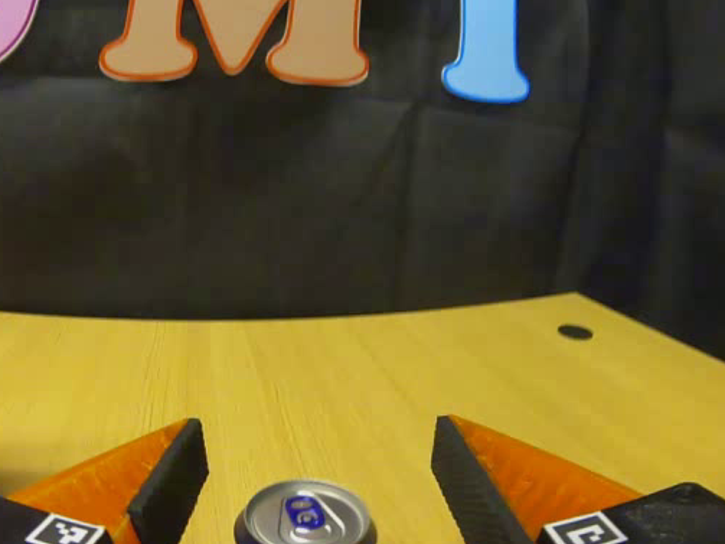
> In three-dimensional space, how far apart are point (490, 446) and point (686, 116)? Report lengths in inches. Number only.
27.7
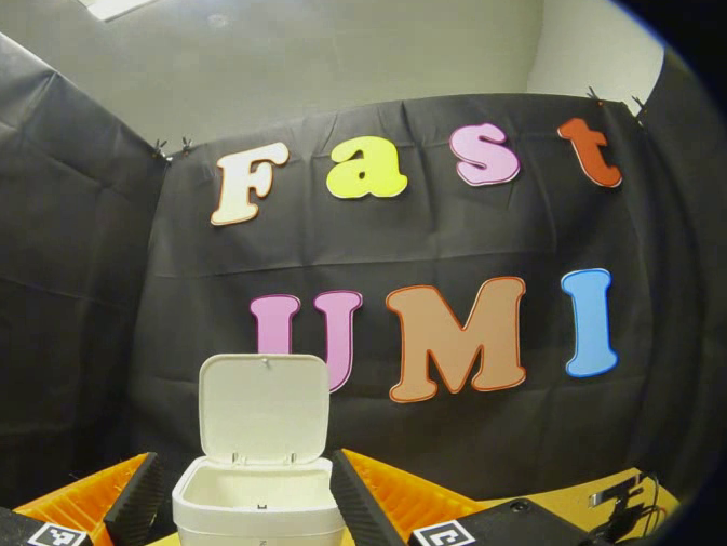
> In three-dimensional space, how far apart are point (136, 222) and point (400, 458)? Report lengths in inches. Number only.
43.4
